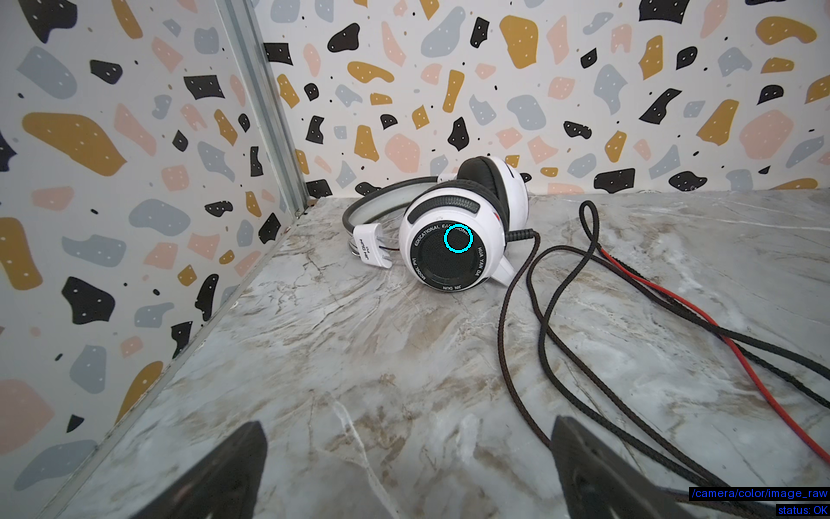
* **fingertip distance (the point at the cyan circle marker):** 173 millimetres
